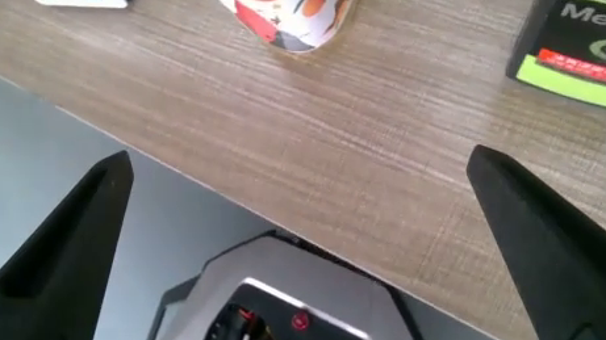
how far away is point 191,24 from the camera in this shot 29.6 centimeters
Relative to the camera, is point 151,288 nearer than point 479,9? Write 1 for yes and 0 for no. 0
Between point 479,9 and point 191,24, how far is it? 18.1 centimeters
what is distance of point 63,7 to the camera 34.0 centimeters
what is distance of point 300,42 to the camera 25.0 centimeters
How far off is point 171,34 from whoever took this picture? 29.9 centimeters
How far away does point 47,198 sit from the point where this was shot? 117.7 centimeters
